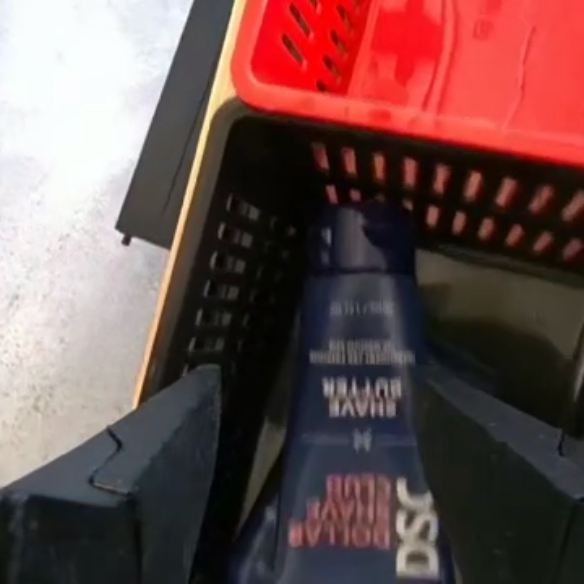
Which is positioned farther from the gripper's fingertips, the black bin seen at (231, 276) or the red bin seen at (472, 67)? Return JSON.
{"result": "red bin"}
hey, in this photo is the flat navy tube seen at (359, 390) on the left or right side of the red bin seen at (472, 67)? Return JSON.
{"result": "left"}
Down or up in the picture: which way must the red bin seen at (472, 67) go to end up at the flat navy tube seen at (359, 390)? Return JSON.
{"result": "down"}
